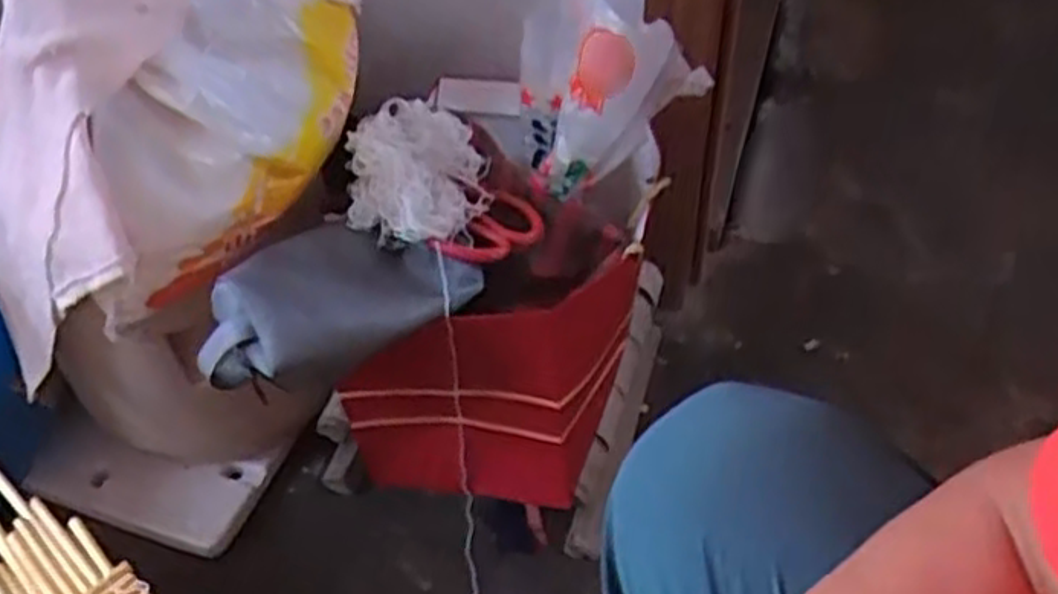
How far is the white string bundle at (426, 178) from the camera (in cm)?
72.7
